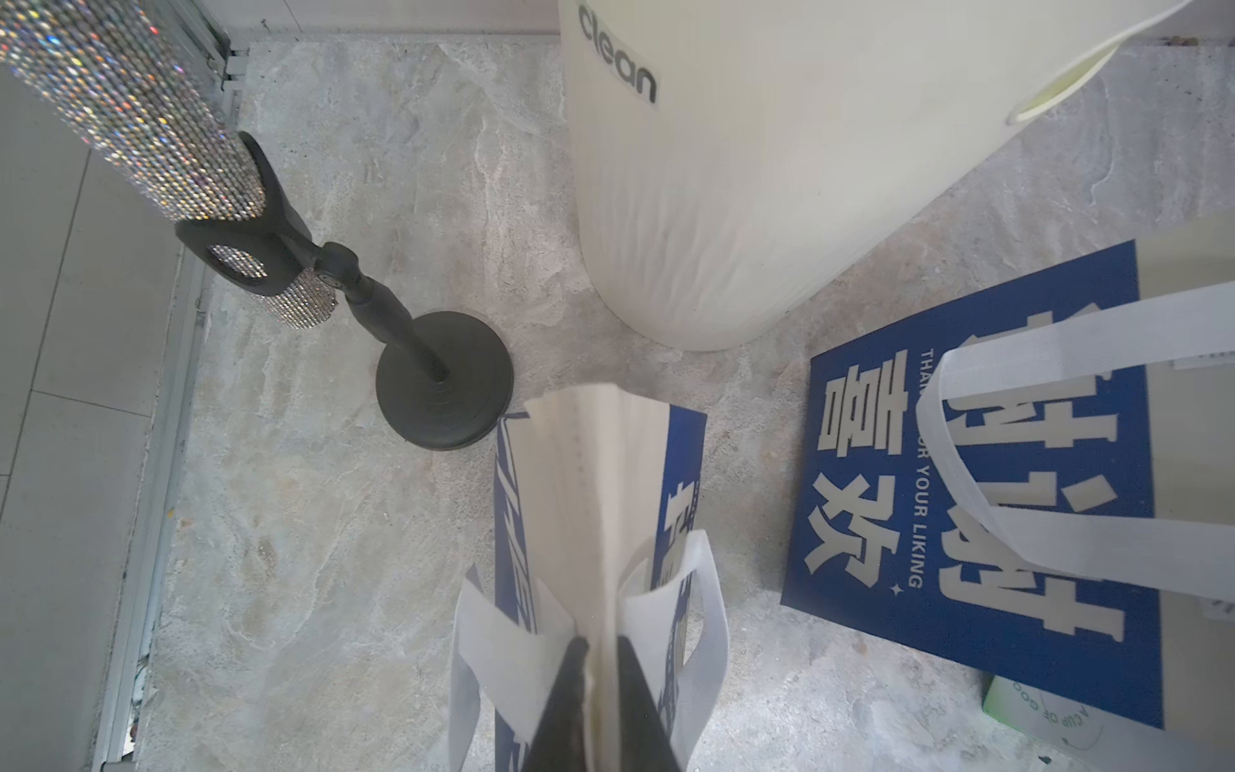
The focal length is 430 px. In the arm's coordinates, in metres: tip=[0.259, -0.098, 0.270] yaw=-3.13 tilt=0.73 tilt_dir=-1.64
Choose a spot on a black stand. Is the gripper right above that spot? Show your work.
Black stand: at (444, 365)
Spot straight below the gripper: (579, 559)
Error right in the image ≈ -0.109 m
Error up in the image ≈ 0.141 m
Image right, in the arm's axes = (cos(yaw), sin(yaw)) = (cos(-3.13), sin(-3.13)) = (-1.000, -0.012)
Image up, in the arm's axes = (-sin(yaw), cos(yaw)) = (0.012, -1.000)
Move = error right × image right + error up × image up = -0.109 × (-1.000, -0.012) + 0.141 × (0.012, -1.000) = (0.111, -0.140) m
Goal = tip + move = (0.259, -0.098) + (0.111, -0.140) = (0.370, -0.238) m
Distance to move = √(0.111² + (-0.140)²) = 0.179 m
Lined up (within 0.02 m)? 0.179 ≥ 0.02, so no
